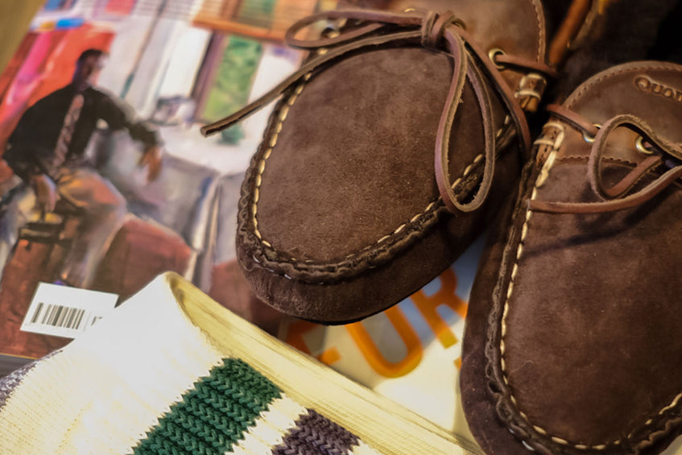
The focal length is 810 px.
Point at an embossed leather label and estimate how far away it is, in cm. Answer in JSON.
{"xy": [671, 93], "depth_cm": 31.7}
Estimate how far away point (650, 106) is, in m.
0.316
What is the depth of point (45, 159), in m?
0.402
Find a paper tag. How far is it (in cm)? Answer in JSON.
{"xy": [65, 310], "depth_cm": 36.7}
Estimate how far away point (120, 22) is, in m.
0.446
